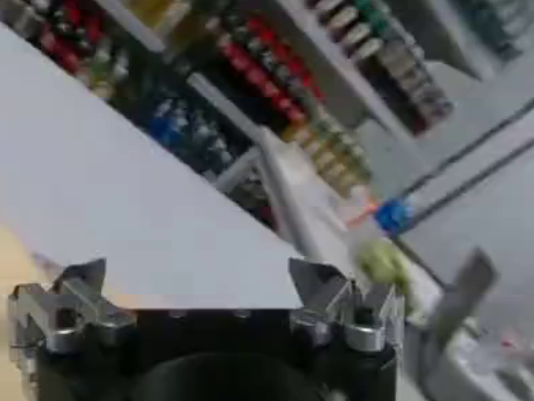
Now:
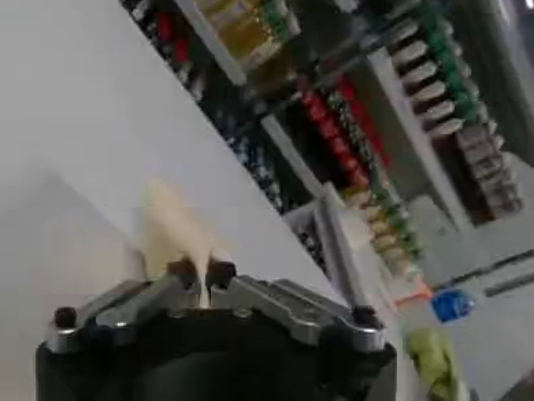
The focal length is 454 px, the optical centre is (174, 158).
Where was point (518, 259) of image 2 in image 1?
[459, 157]
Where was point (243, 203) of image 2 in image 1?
[136, 162]
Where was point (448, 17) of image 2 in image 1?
out of view
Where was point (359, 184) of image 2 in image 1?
[298, 121]
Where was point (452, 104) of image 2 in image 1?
[366, 26]
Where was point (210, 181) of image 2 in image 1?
[90, 148]
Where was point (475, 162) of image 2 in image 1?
[401, 76]
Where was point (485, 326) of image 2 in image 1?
[453, 227]
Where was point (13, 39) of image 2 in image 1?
out of view
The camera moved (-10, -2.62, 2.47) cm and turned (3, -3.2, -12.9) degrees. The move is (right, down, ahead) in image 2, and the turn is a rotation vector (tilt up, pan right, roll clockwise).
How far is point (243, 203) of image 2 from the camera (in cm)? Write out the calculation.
In image 1: (136, 162)
Lens distortion: small
With the camera's turn undone = (136, 162) rotated by (-3, 3.2, 12.9) degrees = (159, 180)
Parallax in x = 159 - 243 = -84 px
Pixels from centre = 159 - 174 = -15 px
Depth = (focal length * move right - pixels from centre * move ahead) / parallax = (454 * (-10) - (-15) * 2.47) / (-84) = (-4540 - (-37.05)) / (-84) = -4502.95 / (-84) = 53.6 cm
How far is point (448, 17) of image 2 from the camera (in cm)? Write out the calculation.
In image 1: out of view, so can't triangulate
Depth by eye ≈ 142.7 cm
